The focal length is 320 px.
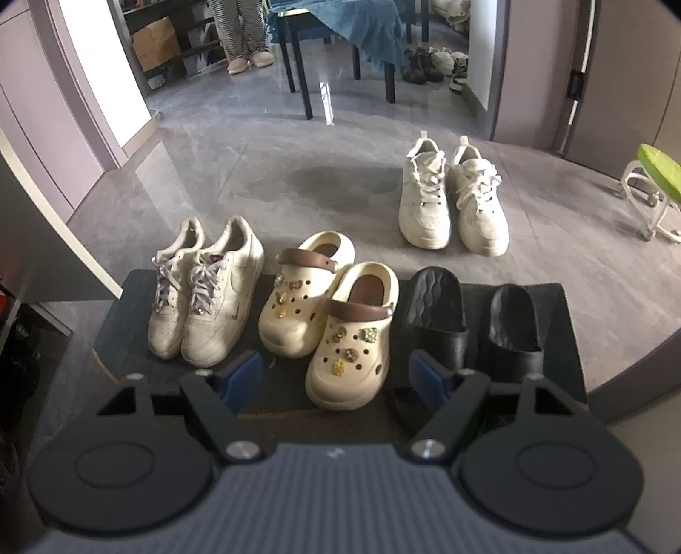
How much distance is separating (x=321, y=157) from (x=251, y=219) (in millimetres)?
289

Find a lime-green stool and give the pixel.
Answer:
[656, 187]

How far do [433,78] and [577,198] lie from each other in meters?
0.942

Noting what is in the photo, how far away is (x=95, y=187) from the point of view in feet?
3.381

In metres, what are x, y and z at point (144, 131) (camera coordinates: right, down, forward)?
(-0.945, -0.737, 1.190)

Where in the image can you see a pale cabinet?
(43,212)

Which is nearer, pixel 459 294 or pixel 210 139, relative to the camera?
pixel 459 294

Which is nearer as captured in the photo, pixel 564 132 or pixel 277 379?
pixel 277 379

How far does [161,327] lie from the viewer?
516 millimetres

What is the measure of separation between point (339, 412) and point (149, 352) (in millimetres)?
391

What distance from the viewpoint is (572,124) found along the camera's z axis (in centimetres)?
69.8

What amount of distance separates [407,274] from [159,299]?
479mm

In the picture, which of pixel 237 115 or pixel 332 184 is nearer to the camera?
pixel 332 184

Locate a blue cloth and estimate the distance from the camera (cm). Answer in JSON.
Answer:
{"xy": [340, 25], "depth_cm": 77.2}

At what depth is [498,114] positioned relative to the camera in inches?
30.60

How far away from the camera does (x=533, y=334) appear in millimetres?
429

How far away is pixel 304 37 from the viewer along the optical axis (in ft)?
2.897

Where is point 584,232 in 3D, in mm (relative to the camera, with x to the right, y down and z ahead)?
(579, -123, 590)

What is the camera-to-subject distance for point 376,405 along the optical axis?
1.438ft

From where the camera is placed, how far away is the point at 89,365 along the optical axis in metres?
0.509

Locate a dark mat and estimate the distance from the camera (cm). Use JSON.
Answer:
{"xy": [558, 307], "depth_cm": 46.3}
